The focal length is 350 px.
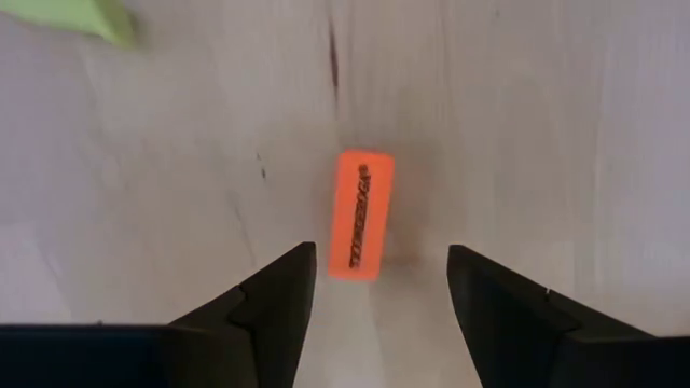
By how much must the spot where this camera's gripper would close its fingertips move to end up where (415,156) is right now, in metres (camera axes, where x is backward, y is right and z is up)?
(-0.035, 0.018, 0.036)

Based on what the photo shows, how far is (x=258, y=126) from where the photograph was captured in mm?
142

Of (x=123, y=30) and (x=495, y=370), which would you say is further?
(x=123, y=30)

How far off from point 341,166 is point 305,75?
0.126ft

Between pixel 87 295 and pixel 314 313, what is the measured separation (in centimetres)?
10.6

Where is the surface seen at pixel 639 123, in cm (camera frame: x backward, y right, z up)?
(-14.1, 11.9, 3.0)

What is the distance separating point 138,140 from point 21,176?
5.5cm

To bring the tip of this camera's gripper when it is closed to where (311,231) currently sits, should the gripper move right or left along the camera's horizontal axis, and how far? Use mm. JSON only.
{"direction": "left", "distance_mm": 26}

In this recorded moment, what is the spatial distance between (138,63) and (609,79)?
0.187m

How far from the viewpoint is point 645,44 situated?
13.4 centimetres

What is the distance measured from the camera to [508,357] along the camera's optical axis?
7.3cm

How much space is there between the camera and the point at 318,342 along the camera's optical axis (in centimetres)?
16.7

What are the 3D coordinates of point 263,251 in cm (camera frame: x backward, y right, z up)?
(-15.6, -3.8, -2.4)

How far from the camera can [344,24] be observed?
132 millimetres

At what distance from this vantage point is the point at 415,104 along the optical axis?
0.458ft

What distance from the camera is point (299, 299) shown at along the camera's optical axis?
84 mm

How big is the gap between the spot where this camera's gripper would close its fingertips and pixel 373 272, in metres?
0.034

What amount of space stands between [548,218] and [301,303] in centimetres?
11.9

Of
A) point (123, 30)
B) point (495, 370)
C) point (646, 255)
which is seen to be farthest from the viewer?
point (646, 255)

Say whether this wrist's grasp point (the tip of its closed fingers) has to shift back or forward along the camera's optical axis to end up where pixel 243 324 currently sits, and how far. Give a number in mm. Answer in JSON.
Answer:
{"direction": "back", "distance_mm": 51}

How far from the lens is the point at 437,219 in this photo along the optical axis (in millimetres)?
152

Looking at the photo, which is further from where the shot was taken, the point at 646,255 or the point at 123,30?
the point at 646,255

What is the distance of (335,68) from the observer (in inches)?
5.37

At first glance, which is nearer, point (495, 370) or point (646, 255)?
point (495, 370)

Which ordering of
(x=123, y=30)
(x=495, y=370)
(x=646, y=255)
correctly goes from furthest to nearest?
(x=646, y=255)
(x=123, y=30)
(x=495, y=370)

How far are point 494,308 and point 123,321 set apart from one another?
169mm

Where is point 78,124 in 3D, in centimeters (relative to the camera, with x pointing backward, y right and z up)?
(-14.2, -11.1, 3.0)
